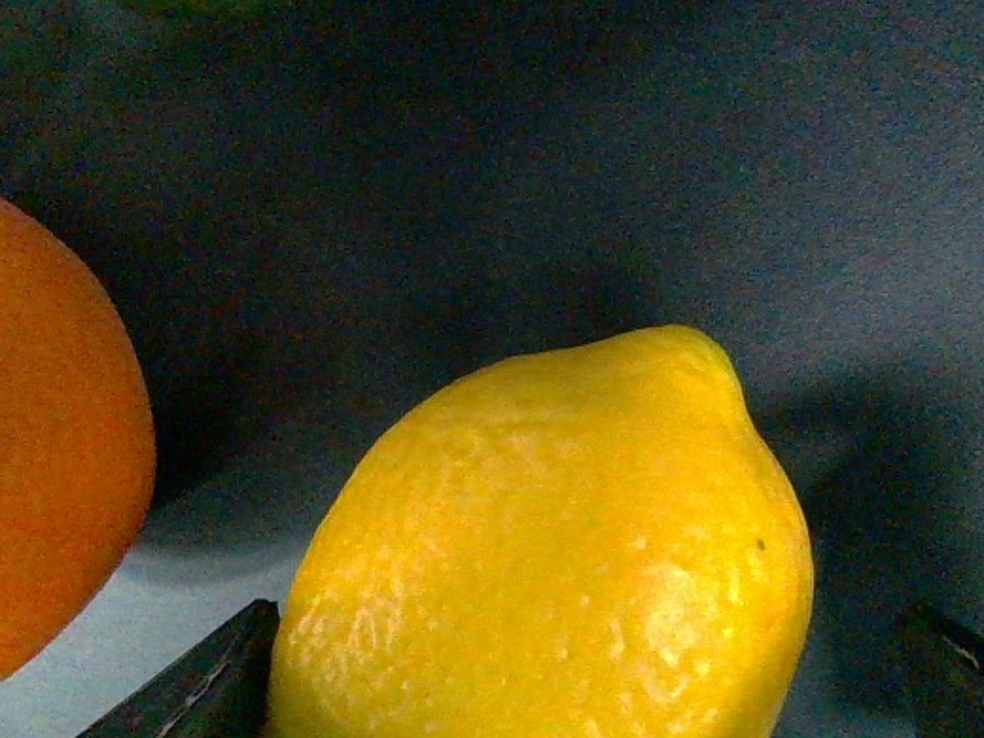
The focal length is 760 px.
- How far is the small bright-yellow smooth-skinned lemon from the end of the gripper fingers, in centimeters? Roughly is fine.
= 3
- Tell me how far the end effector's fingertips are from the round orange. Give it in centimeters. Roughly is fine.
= 8
